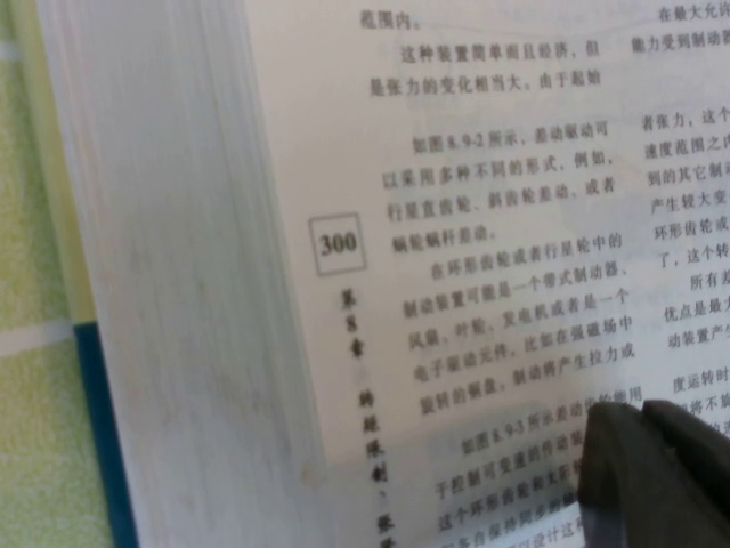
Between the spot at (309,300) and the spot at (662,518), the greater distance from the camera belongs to the spot at (309,300).
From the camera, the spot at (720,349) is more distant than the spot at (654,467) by 74 mm.
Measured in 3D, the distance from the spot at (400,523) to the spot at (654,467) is 56 mm.
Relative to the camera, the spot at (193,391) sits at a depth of 127 mm.
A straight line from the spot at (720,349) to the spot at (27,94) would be 157 mm long.
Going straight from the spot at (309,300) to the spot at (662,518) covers 70 mm.
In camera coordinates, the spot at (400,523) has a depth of 130 mm.
